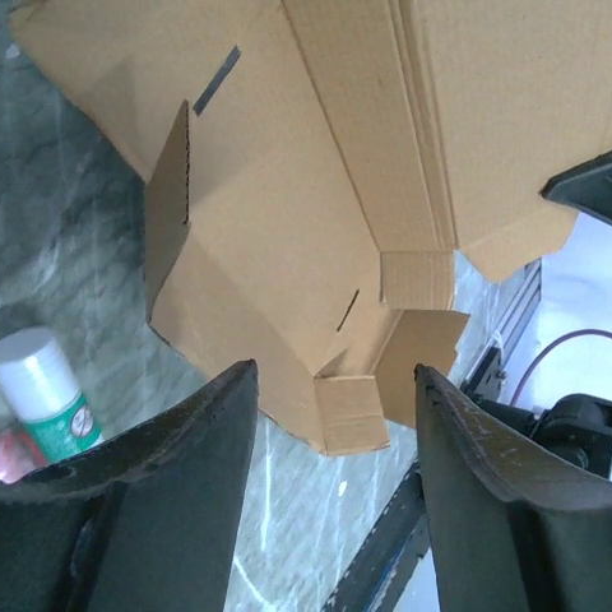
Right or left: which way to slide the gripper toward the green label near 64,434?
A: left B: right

A

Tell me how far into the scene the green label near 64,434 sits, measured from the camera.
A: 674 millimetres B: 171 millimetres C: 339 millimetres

B

